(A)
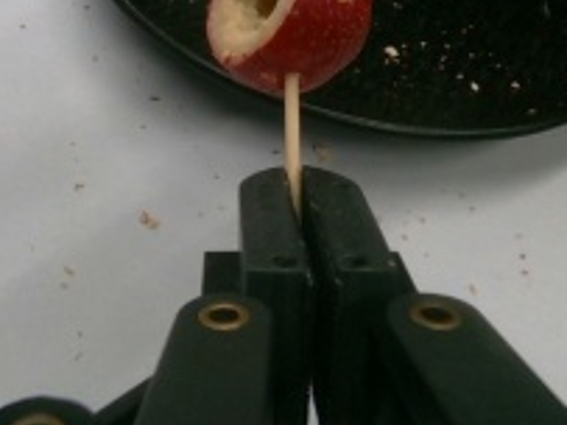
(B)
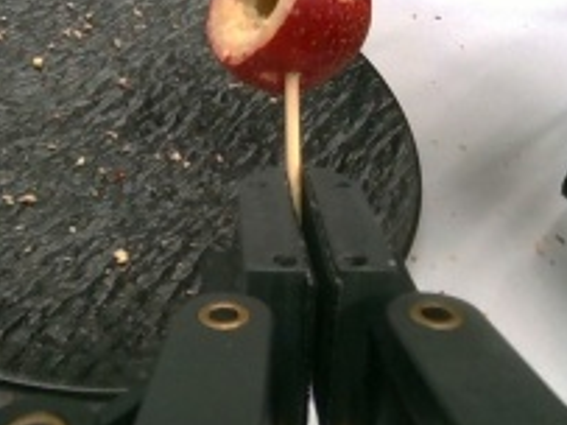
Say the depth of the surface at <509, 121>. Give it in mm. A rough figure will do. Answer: 294 mm.
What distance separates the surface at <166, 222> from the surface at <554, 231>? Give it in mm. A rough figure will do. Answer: 157 mm.
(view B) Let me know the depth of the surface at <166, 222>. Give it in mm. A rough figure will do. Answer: 189 mm.
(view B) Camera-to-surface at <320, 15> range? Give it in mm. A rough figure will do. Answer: 88 mm.
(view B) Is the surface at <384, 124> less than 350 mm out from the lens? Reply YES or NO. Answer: YES.
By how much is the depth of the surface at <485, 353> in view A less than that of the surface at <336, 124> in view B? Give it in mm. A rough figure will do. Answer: 167 mm.
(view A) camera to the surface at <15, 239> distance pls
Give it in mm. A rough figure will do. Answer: 150 mm.
